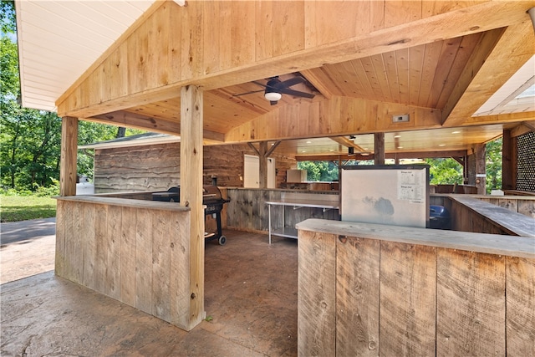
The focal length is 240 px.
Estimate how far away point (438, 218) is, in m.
3.332
